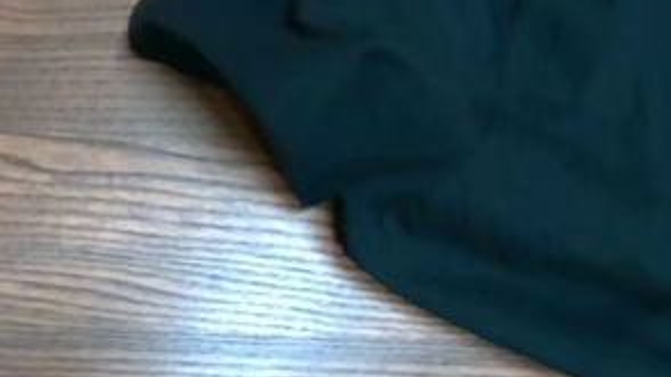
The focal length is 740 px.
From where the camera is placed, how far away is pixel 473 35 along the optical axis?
1.067 ft

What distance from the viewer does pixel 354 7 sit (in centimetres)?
30.7

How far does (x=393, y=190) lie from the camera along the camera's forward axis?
300mm

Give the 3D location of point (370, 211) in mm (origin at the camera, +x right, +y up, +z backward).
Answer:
(13, -10, -298)

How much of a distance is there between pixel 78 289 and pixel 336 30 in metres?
0.142

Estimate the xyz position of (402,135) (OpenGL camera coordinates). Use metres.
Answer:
(0.026, 0.020, -0.300)

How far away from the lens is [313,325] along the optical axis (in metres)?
0.285

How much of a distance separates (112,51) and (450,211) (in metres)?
0.148

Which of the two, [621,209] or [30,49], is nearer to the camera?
[30,49]

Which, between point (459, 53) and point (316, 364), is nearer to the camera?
point (316, 364)

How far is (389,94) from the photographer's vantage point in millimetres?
300

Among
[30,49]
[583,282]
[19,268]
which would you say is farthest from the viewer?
[583,282]

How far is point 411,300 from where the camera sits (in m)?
0.296

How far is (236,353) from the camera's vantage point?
0.274m

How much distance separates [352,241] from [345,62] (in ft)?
0.229

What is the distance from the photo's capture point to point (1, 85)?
0.908 feet

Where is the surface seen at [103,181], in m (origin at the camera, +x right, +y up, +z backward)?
(-0.088, 0.003, -0.278)

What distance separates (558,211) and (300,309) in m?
0.115

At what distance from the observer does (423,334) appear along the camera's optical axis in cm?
29.5

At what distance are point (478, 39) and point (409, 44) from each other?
3.6 centimetres

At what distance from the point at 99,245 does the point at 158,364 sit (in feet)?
0.163

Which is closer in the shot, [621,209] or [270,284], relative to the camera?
[270,284]

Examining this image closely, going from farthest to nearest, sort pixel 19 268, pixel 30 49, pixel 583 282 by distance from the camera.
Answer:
pixel 583 282
pixel 30 49
pixel 19 268
